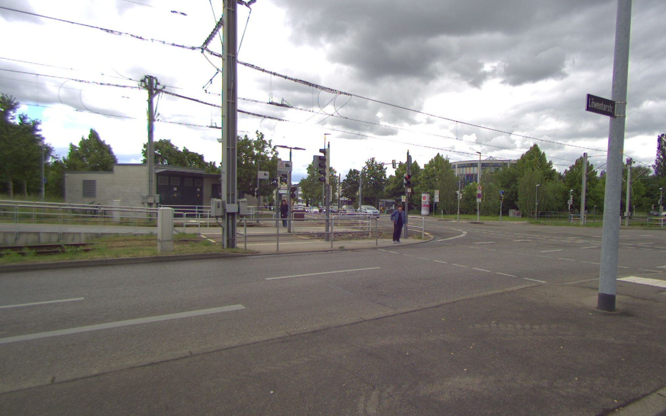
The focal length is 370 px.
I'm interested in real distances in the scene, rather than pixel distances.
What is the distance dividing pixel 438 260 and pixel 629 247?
31.0 ft

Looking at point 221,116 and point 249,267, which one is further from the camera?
point 221,116

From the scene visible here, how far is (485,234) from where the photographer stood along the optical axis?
18667 millimetres

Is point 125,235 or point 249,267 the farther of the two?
point 125,235

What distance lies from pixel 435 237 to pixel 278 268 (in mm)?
10408

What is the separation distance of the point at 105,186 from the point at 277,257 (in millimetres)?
24465

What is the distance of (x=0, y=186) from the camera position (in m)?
32.3

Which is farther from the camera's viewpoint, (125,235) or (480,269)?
(125,235)

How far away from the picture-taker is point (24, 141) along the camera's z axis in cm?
2586

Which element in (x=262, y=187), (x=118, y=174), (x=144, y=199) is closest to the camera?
(x=144, y=199)

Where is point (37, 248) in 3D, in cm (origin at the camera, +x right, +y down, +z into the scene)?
(-881, 116, 1125)

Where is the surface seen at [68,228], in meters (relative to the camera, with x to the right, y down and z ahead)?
(-10.00, 0.73, 14.25)

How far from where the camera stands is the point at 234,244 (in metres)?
11.7

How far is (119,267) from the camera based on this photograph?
8234mm

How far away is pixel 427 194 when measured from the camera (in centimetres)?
6508

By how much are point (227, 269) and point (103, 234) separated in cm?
874

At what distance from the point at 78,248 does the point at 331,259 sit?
720 cm

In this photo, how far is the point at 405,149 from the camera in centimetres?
1687

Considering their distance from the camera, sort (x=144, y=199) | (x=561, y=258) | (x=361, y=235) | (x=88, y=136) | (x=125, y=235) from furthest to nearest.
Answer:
1. (x=88, y=136)
2. (x=144, y=199)
3. (x=361, y=235)
4. (x=125, y=235)
5. (x=561, y=258)

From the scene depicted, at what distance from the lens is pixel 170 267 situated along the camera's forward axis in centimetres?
813

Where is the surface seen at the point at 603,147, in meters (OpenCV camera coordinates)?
(3.71, -0.80, 4.90)

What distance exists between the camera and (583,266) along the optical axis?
9.25 meters

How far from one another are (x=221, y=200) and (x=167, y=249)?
2.11m
